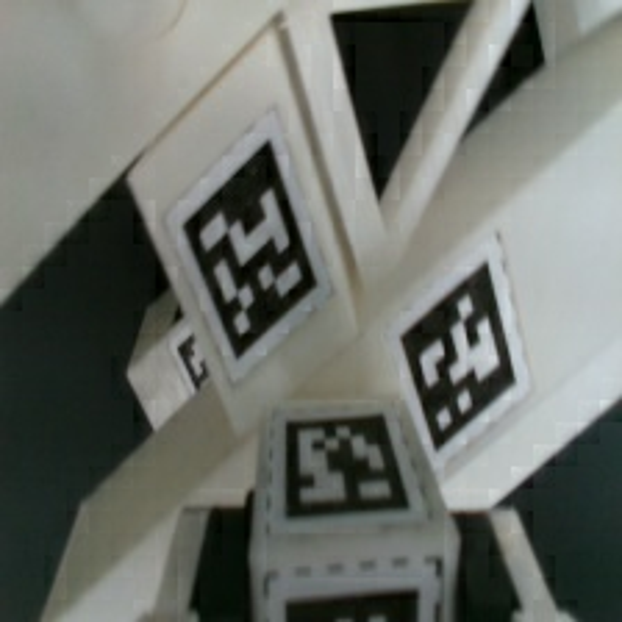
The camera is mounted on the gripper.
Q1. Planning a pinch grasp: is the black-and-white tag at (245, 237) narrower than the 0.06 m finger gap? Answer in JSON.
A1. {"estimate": true}

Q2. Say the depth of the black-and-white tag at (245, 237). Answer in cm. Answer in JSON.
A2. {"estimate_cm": 9}

